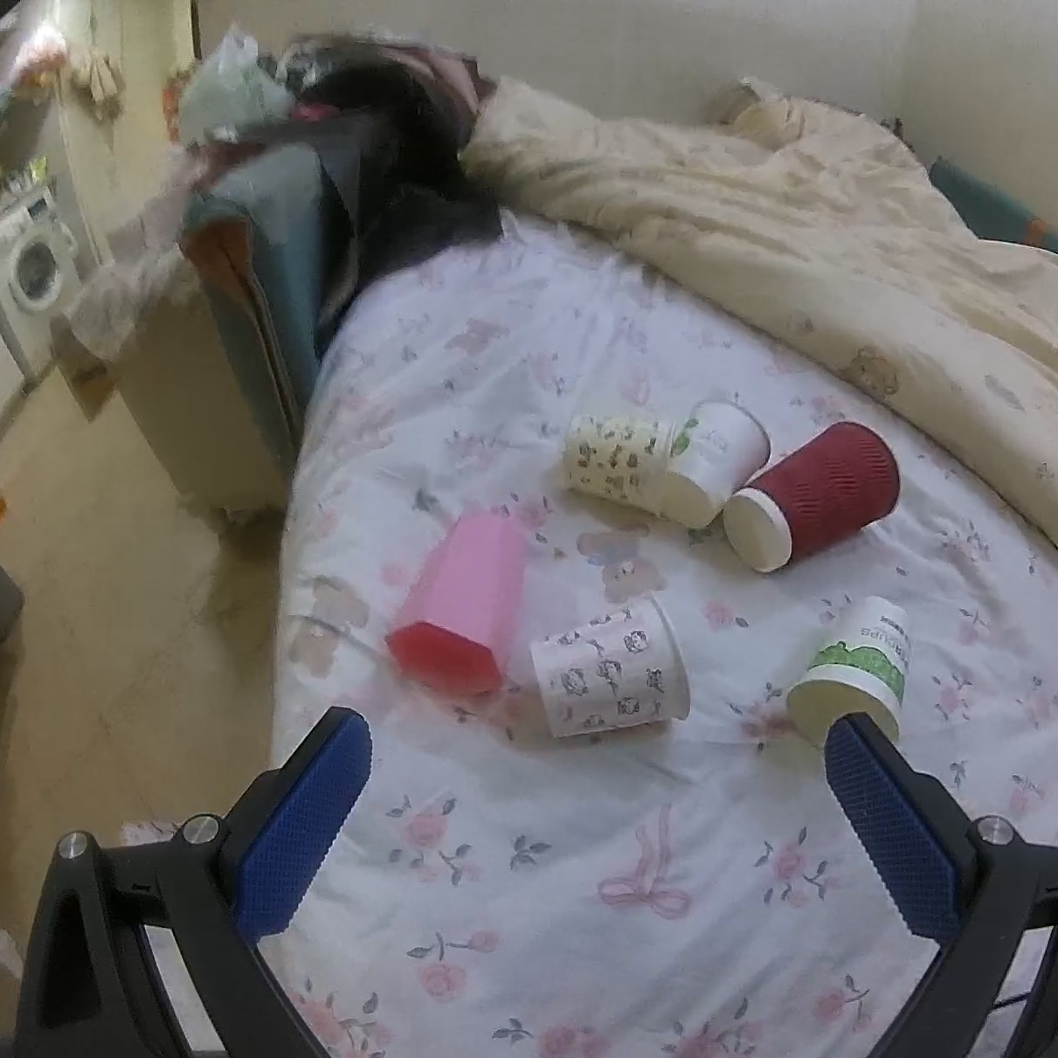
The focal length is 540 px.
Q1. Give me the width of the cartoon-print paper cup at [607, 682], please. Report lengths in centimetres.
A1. Approx. 7.1 cm

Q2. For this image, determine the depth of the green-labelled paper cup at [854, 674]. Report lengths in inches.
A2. Approx. 10.2 in

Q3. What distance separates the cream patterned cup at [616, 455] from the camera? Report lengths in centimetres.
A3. Approx. 34.9 cm

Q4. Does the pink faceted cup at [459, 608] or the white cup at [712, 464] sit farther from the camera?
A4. The white cup

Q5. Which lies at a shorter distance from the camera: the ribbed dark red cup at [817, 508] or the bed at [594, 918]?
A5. The bed

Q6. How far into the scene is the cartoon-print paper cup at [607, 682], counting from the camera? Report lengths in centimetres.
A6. Approx. 25.3 cm

